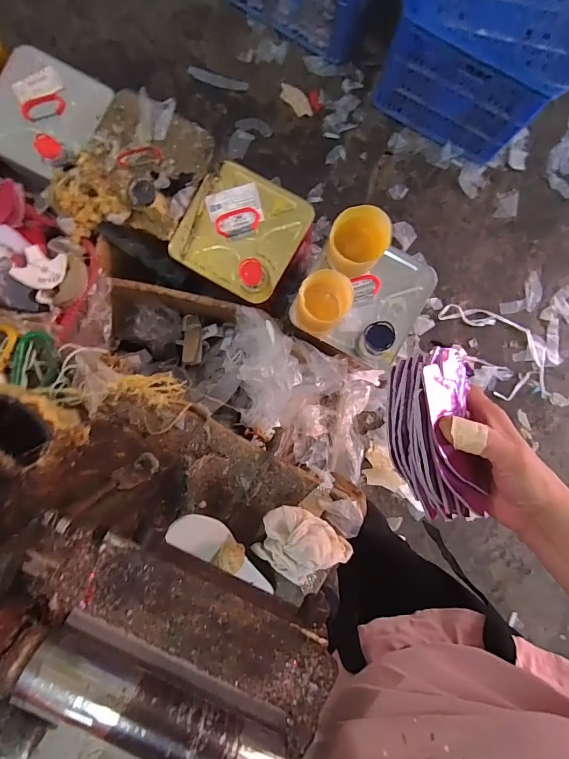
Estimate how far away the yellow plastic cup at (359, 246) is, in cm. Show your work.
Opposite edges: (358, 205), (358, 276)
True size ≈ 13.6 cm
Size in the image = 276 − 205 = 71 px
Focal length ≈ 390 px
Distance = focal length × true size ÷ size in the image = 390 × 13.6 ÷ 71 = 74.7 cm
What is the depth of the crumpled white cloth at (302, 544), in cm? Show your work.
Opposite edges: (264, 516), (329, 570)
True size ≈ 9.8 cm
Size in the image = √((329 − 264)² + (570 − 516)²) = 85 px
Distance = focal length × true size ÷ size in the image = 390 × 9.8 ÷ 85 = 45.0 cm
